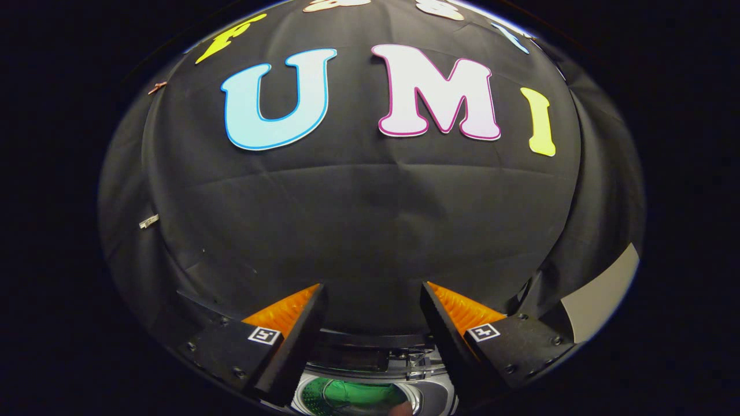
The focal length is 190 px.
Operator: How far back is the point at (381,260) relative to the point at (386,177), as seen by the camera?
Robot: 99 millimeters.
Operator: distance camera the point at (225,224)
Robot: 443 millimeters.
Operator: depth from camera for the point at (433,85)
Robot: 337 millimeters.
Operator: I'm trying to figure out if the point at (367,128) or the point at (408,255) is closer to the camera. Which?
Robot: The point at (367,128).
Operator: If you stretched a string from the point at (381,260) straight to the point at (433,85), how long would it be?
Robot: 564 millimeters.
Operator: Could you tell me how far apart the point at (386,177) and the point at (408,255) really are?
Robot: 265 millimeters.
